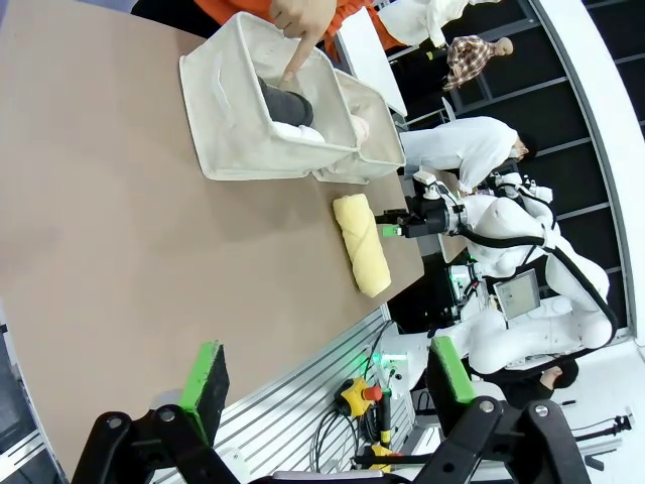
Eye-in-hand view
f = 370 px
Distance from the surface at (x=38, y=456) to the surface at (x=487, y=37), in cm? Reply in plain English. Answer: The surface at (x=487, y=37) and the surface at (x=38, y=456) sit about 517.4 cm from each other.
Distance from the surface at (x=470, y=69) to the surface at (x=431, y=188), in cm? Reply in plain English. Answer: The surface at (x=431, y=188) and the surface at (x=470, y=69) sit about 283.9 cm from each other.
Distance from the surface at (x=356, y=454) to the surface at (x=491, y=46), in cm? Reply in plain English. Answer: The surface at (x=491, y=46) and the surface at (x=356, y=454) sit about 339.7 cm from each other.
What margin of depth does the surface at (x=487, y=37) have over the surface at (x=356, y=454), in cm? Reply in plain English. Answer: With the surface at (x=356, y=454) set to zero depth, the surface at (x=487, y=37) sits at 290.6 cm.
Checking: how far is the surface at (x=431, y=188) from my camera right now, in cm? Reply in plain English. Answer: The image puts the surface at (x=431, y=188) at a depth of 79.8 cm.
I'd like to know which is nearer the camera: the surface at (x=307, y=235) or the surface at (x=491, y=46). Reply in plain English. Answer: Between the surface at (x=307, y=235) and the surface at (x=491, y=46), the one closer to the camera is the surface at (x=307, y=235).
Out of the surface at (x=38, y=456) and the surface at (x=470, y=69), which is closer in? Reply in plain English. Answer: Of the surface at (x=470, y=69) and the surface at (x=38, y=456), the one nearer the lens is the surface at (x=38, y=456).
